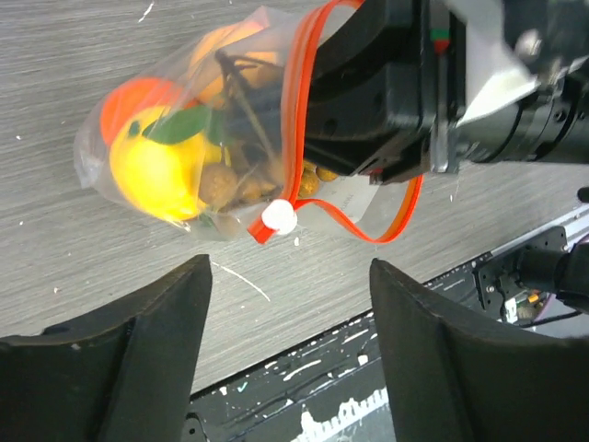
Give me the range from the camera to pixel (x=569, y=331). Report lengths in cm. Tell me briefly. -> 62.9 centimetres.
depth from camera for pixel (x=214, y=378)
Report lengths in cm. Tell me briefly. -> Around 38.7 centimetres.
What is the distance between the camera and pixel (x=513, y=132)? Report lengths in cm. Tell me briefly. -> Roughly 15.9 centimetres.
